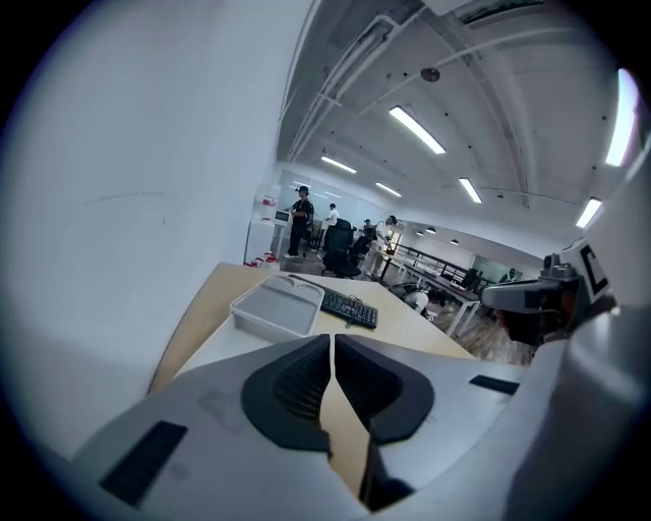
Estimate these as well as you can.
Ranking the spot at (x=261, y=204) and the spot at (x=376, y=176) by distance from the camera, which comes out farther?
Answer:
the spot at (x=376, y=176)
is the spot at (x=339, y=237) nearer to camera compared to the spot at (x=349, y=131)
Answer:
yes
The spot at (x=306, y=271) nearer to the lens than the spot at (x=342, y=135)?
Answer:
yes
